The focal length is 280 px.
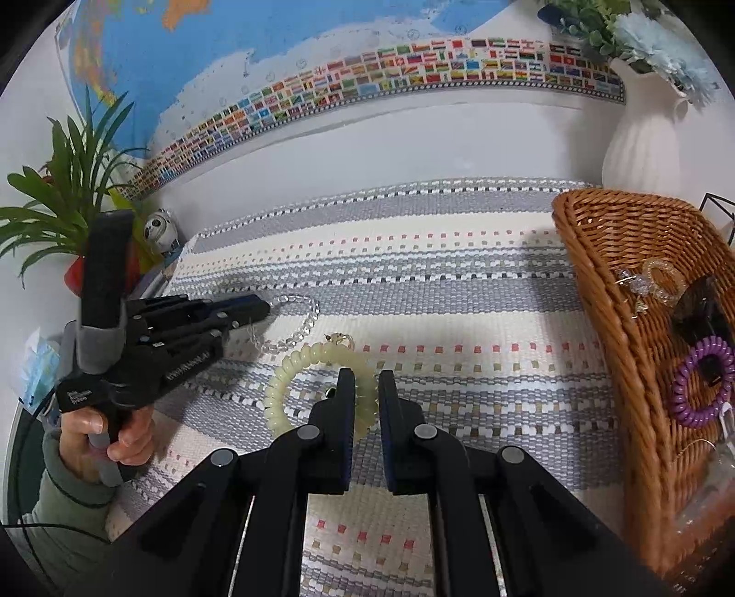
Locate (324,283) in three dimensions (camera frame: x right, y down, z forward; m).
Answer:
(-0.040, -0.021, 0.260)

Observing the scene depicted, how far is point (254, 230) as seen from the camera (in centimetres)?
36.3

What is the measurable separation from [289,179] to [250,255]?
4.65 inches

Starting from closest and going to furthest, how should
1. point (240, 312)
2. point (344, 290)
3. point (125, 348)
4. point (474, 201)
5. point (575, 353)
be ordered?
point (125, 348)
point (575, 353)
point (240, 312)
point (344, 290)
point (474, 201)

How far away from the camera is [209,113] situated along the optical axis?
277 millimetres

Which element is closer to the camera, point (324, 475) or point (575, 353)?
point (324, 475)

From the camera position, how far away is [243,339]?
0.242 metres

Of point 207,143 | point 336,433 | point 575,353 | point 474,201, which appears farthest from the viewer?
point 207,143

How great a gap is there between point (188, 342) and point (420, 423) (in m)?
0.143

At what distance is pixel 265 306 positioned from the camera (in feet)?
0.743

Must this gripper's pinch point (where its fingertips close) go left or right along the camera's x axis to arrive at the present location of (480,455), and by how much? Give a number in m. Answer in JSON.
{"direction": "right", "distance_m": 0.032}

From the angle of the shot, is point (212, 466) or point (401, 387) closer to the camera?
point (212, 466)

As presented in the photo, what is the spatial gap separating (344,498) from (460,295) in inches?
6.38

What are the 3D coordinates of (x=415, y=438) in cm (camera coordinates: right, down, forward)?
(1.5, 4.0, 7.7)

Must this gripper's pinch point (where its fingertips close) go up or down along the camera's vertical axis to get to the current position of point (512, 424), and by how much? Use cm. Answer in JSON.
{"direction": "down", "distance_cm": 3.1}

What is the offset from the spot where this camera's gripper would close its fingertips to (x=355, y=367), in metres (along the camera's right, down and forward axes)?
(-0.006, -0.007, 0.002)

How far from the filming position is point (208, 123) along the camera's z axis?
11.43 inches

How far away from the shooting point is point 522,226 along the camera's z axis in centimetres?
23.3

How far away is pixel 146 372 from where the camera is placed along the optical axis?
0.113 metres

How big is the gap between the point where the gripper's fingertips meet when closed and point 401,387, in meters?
0.051

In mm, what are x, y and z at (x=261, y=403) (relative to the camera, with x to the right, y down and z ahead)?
(-79, 73, 192)

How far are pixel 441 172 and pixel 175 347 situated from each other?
31.7 cm

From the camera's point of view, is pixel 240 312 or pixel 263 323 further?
pixel 263 323

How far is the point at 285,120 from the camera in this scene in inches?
11.09

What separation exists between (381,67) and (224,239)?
32.0cm

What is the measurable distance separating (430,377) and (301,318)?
4.85 inches

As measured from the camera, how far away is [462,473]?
0.061 meters
